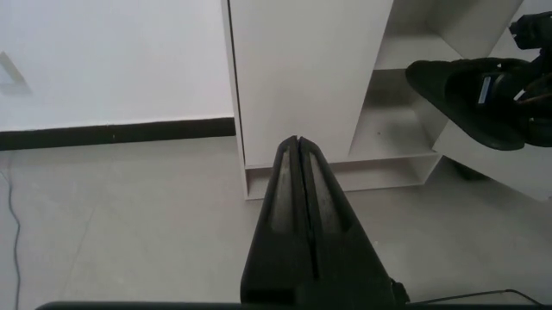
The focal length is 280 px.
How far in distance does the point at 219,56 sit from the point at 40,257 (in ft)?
2.26

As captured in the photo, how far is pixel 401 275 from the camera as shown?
27.27 inches

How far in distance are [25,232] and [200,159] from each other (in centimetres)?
49.0

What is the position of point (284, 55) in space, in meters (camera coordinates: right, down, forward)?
(0.018, -0.181, 0.490)

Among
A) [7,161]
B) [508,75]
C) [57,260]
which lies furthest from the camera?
[7,161]

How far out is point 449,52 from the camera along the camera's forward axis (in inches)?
25.56

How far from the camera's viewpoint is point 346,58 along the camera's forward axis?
51.2cm

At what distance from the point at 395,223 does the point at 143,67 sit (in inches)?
32.52

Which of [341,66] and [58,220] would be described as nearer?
[341,66]

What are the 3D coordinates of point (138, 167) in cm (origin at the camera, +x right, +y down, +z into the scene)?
(-42.1, 2.9, 86.5)

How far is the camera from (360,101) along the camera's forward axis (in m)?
0.58

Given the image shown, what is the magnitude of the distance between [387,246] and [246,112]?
20.32 inches

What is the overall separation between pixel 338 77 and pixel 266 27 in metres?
0.17

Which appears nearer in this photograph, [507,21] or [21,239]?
[507,21]

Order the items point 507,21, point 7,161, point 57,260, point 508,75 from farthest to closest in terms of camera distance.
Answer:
point 7,161 > point 57,260 > point 507,21 > point 508,75

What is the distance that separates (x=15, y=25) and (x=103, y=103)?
0.830 ft

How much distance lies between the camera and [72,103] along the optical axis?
81.6cm

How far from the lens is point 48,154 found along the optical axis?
884mm

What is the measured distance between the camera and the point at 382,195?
83.9 cm

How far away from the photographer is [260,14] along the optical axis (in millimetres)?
434

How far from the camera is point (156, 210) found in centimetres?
77.8

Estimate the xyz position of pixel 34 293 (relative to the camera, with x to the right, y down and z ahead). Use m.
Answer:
(-0.552, 0.313, 0.638)
